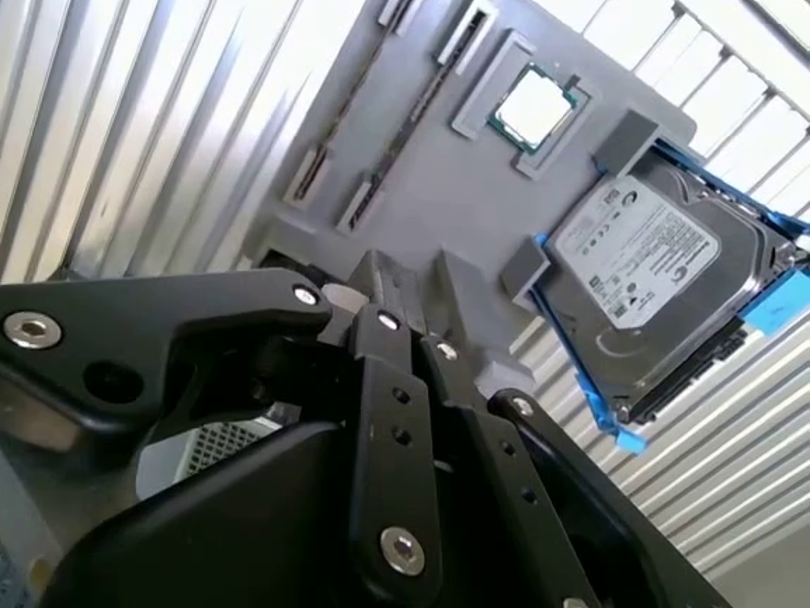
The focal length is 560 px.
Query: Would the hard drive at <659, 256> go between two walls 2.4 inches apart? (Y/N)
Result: N
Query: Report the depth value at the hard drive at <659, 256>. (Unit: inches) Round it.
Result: 11 inches
